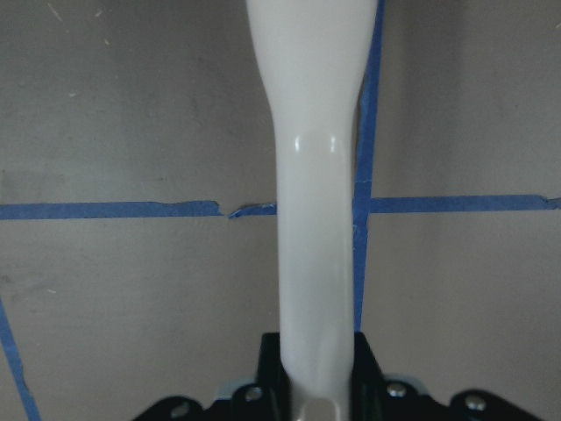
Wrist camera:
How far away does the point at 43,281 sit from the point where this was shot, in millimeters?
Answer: Approximately 261 millimeters
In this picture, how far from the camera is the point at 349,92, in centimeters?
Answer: Approximately 12.7 centimeters
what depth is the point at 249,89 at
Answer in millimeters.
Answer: Approximately 213 millimeters
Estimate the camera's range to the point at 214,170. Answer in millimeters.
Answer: Approximately 231 millimeters
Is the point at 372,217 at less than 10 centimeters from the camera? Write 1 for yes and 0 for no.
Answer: 0
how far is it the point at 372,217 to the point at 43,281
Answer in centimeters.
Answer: Approximately 21.2 centimeters
